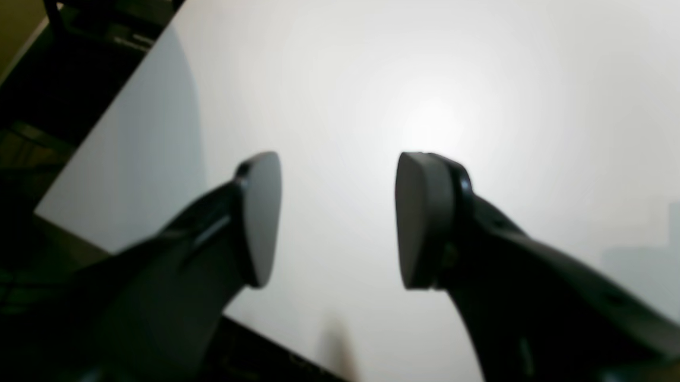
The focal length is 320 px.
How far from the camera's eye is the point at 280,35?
0.975 ft

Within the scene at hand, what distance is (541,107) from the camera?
240 mm

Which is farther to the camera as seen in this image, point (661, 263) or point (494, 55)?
point (494, 55)

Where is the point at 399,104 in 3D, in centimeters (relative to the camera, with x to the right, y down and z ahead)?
(4.7, -6.9, 25.7)

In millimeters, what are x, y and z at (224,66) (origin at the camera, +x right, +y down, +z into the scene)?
(-104, -113, 294)

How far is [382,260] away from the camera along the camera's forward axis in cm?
21.9

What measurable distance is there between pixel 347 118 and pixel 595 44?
20.5cm

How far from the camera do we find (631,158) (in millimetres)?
218

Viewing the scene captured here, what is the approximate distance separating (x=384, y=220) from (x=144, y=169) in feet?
0.66

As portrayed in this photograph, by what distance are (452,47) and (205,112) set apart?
0.22 metres

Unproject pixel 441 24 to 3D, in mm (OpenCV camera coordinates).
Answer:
(88, -144, 278)

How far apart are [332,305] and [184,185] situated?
150 mm

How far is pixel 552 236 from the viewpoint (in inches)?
8.21

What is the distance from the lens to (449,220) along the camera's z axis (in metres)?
0.08

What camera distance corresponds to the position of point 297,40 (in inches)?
11.54

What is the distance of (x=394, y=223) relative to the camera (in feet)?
0.74

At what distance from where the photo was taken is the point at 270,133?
0.26m

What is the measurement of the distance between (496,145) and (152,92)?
0.968ft

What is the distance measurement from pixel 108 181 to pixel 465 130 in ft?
0.95

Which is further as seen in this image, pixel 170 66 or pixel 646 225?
pixel 170 66
